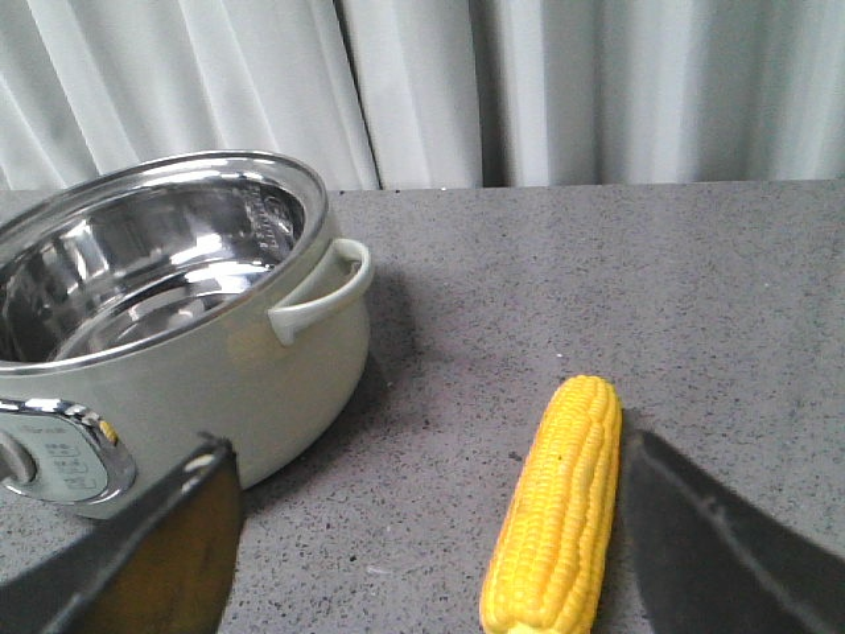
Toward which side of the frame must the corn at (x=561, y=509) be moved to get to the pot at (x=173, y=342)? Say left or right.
left
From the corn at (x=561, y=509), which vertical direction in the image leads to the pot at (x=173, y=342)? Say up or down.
up
